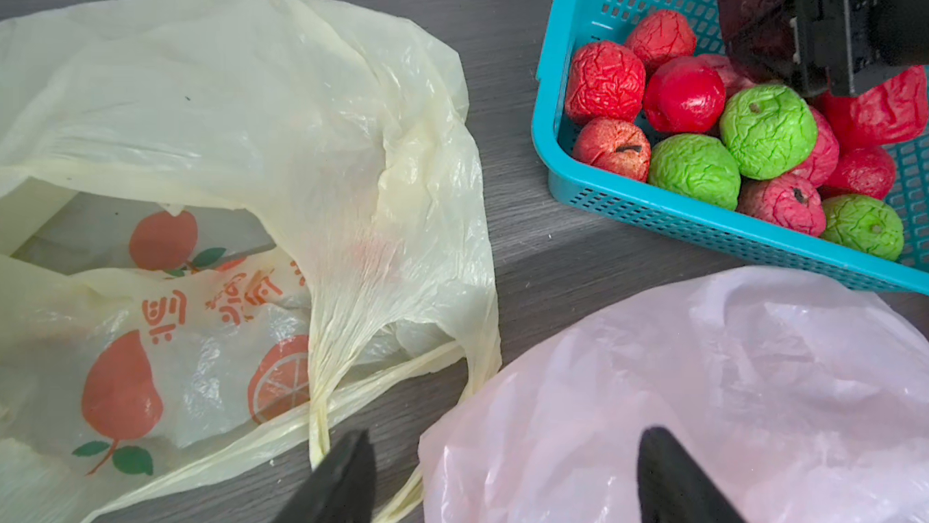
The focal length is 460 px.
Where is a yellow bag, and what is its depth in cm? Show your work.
Pixel: (220, 86)
Edges: (107, 0), (167, 494)
Apparent span = √((167 − 107)² + (494 − 0)²) = 498 px
Physical span ≈ 25.2 cm
Depth = focal length × physical span ÷ apparent span = 460 × 25.2 ÷ 498 = 23.3 cm
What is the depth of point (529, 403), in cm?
22.9
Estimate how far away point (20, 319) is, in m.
0.260
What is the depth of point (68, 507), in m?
0.218
